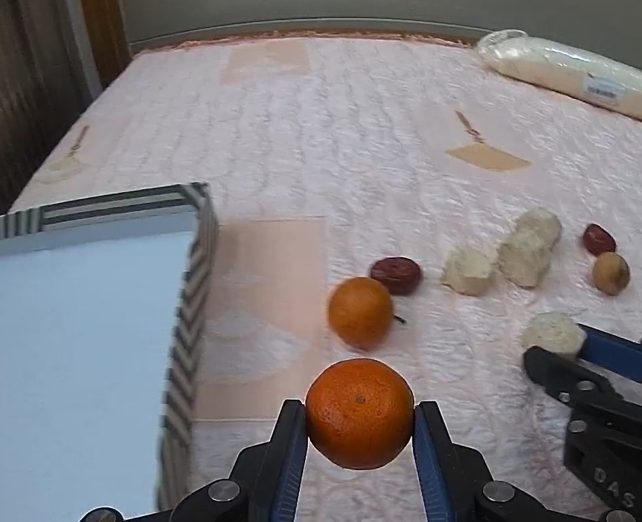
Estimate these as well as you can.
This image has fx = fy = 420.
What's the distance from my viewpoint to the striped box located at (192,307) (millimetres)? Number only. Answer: 194
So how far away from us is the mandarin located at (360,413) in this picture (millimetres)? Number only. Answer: 108
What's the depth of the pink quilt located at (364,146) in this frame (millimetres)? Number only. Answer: 327
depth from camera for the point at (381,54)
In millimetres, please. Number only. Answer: 490
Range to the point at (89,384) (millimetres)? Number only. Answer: 186
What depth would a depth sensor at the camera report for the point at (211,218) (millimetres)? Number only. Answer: 241
